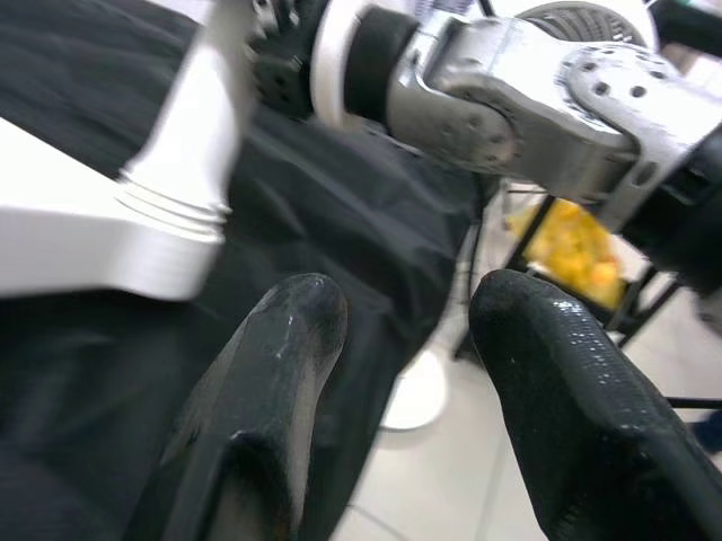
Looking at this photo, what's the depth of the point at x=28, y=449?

6.3 in

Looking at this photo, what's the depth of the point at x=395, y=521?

33.4 in

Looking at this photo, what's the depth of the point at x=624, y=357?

2.5 in

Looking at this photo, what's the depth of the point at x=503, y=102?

6.9 in

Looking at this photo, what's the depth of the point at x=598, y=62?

6.7 in

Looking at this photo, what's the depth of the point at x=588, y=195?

7.3 in

